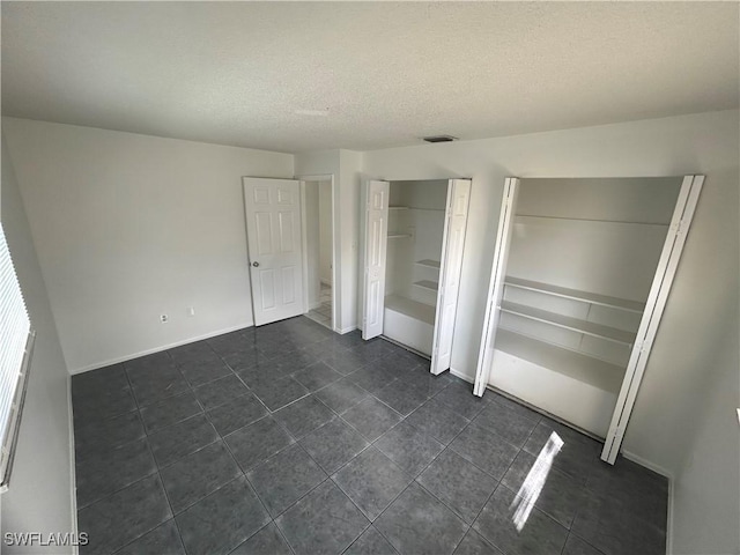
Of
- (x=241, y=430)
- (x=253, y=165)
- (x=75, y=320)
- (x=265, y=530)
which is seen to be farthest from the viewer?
(x=253, y=165)

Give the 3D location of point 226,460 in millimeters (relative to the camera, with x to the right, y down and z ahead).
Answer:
(-1045, 1330, 2170)

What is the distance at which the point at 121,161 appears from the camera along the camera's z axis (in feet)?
9.77

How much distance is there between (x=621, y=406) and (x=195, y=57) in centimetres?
325

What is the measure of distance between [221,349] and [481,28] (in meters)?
3.86

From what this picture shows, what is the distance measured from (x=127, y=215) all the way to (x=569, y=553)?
4474mm

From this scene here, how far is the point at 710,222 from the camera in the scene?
5.92 ft

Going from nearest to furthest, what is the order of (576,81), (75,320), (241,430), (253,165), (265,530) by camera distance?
(576,81), (265,530), (241,430), (75,320), (253,165)

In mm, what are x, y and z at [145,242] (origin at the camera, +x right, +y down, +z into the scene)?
(-2455, -385, 3264)

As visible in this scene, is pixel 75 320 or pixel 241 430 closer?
pixel 241 430

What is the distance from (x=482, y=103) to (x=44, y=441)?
9.72 feet

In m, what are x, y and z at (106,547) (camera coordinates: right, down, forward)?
(-1.42, 1.46, 1.62)

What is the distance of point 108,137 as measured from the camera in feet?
9.40

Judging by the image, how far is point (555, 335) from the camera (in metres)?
3.07

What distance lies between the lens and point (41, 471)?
1.38 m

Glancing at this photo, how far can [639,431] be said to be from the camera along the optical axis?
2.22 metres

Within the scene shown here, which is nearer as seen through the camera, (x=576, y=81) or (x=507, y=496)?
(x=576, y=81)

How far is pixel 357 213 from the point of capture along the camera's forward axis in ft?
12.8

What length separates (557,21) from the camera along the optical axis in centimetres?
91

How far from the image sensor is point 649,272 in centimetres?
246

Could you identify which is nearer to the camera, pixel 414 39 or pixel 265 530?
pixel 414 39

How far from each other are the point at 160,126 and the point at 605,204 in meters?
3.94

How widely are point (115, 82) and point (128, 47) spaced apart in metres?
0.57
